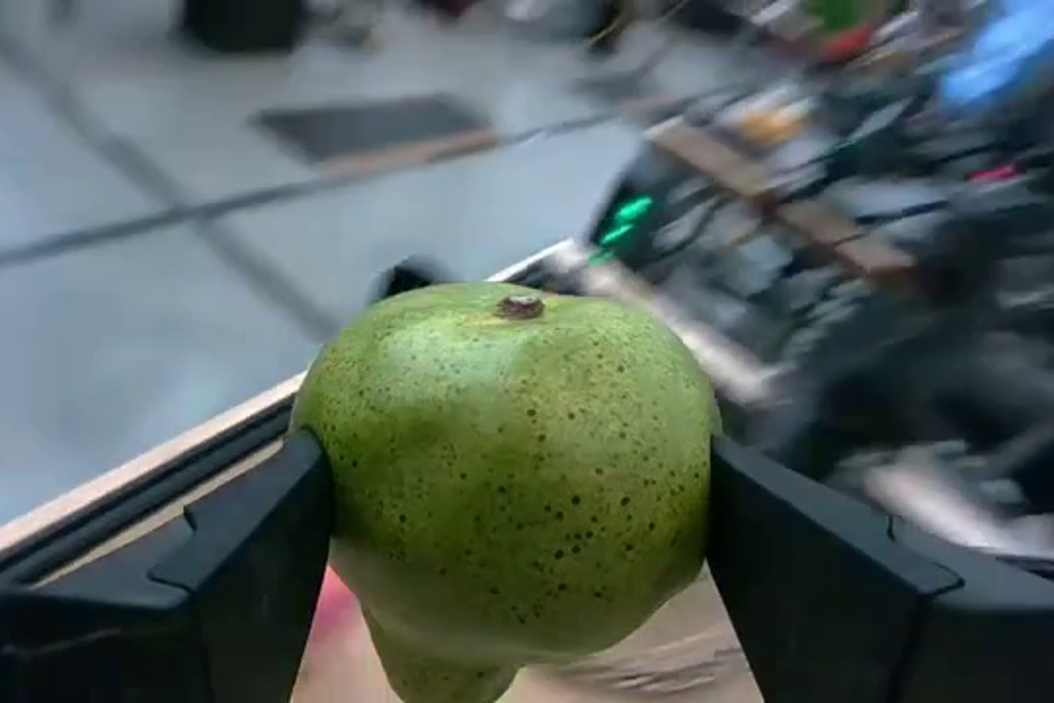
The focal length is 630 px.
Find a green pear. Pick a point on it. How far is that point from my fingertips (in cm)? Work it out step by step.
Where the fingertips would meet: at (527, 467), depth ≈ 11.0 cm
Green pear: at (504, 469), depth ≈ 8.7 cm
Ahead = object depth - fingertip depth = 8.7 - 11.0 = -2.3 cm
Right of the fingertips ≈ -0.5 cm
Down from the fingertips ≈ -0.3 cm
Straight-line distance = √(ahead² + right² + down²) = √((-2.3)² + (-0.5)² + (-0.3)²) = 2.4 cm
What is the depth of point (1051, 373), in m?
0.550
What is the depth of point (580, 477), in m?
0.087
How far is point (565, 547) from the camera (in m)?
0.087
